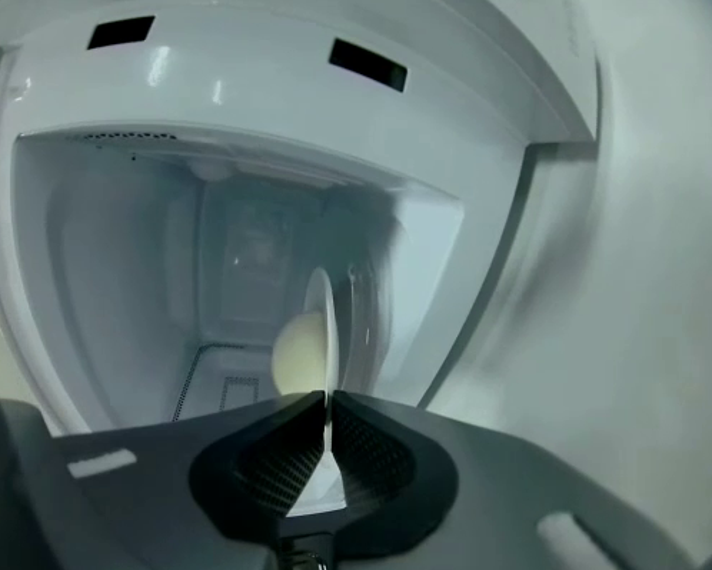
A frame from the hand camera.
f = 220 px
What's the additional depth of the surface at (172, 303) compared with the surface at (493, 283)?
It's 0.117 meters farther away.
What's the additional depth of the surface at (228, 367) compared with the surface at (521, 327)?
It's 0.210 meters farther away.
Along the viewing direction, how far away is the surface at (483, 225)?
0.089 meters or so.
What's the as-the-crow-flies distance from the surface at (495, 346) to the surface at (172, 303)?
Approximately 0.350 meters.
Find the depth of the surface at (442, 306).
Its depth is about 0.101 meters.
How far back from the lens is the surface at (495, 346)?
I'd say 0.113 meters.
